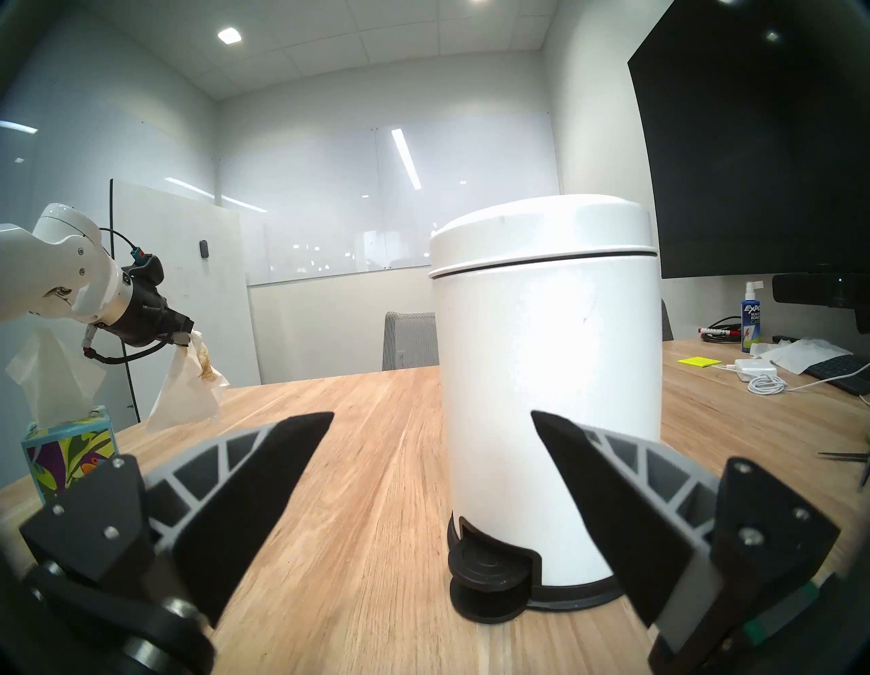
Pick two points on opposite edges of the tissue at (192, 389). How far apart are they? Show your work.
Physical size ≈ 8.9 cm
Endpoints: (165, 378), (220, 401)
Size in pixels = √((220 - 165)² + (401 - 378)²) = 60 px
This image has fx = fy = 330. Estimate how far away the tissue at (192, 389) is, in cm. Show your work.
Depth = focal length · physical size / size in pixels = 330 · 8.9 / 60 = 49.0 cm
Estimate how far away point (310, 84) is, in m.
2.696
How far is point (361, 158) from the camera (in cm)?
273.1
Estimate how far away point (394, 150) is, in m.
2.709
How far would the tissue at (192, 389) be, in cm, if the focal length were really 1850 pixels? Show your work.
Depth = focal length · physical size / size in pixels = 1850 · 8.9 / 60 = 274.4 cm
